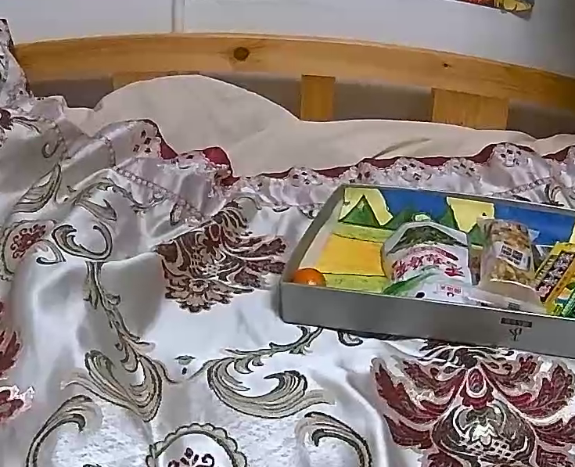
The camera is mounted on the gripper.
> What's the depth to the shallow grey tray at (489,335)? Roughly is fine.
approx. 16 inches
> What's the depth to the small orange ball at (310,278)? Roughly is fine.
approx. 18 inches
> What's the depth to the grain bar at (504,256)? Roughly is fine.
approx. 17 inches
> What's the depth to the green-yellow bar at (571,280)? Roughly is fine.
approx. 17 inches
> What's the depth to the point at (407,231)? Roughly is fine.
approx. 22 inches
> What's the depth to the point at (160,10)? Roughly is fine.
approx. 32 inches
